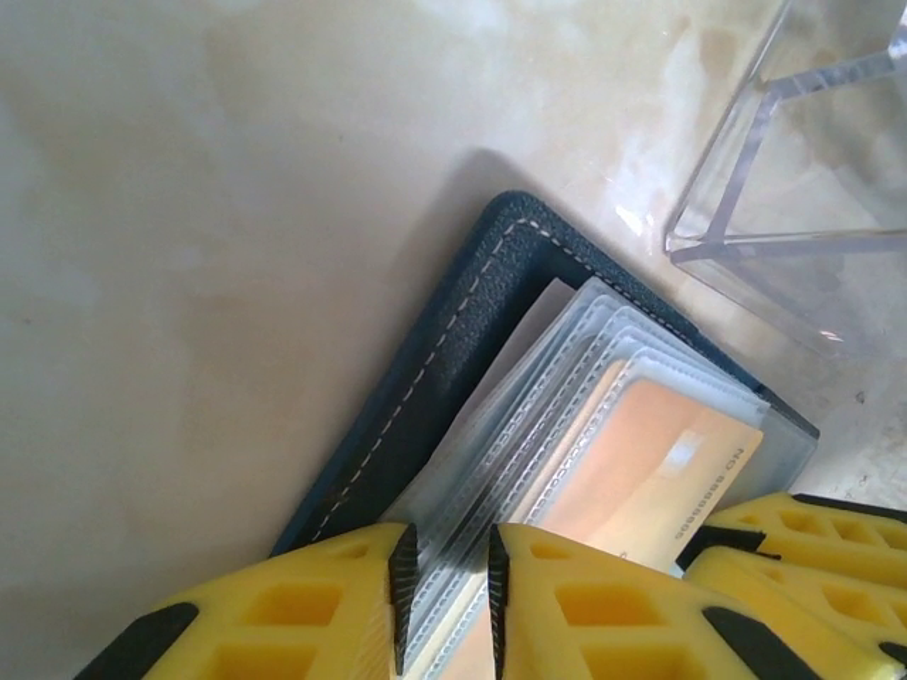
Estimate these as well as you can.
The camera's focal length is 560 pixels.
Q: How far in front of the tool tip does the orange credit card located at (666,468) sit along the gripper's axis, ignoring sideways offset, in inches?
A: 0.8 in from the fingertips.
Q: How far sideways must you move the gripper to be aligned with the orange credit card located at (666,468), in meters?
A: My estimate is 0.044 m to the right.
